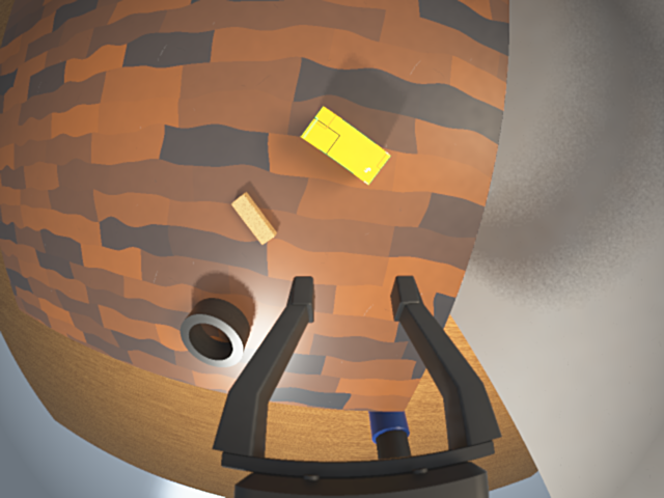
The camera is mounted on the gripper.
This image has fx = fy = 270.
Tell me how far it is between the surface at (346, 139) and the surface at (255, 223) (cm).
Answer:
16.1 cm
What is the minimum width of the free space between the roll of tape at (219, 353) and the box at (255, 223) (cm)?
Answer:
12.1 cm
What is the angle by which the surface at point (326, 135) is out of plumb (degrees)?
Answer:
90°
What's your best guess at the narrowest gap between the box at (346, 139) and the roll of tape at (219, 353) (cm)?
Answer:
26.7 cm
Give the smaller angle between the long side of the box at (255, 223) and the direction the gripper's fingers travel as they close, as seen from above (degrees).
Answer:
56°
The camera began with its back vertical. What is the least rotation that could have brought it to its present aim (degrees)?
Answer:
69°
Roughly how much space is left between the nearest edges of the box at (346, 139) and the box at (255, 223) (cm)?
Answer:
10.4 cm
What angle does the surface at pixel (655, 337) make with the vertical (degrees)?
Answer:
0°
